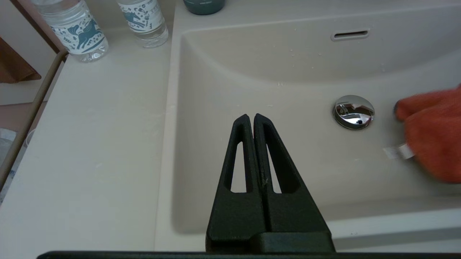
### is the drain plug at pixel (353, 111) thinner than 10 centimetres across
Yes

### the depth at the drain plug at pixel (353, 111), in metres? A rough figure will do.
0.41 metres or so.

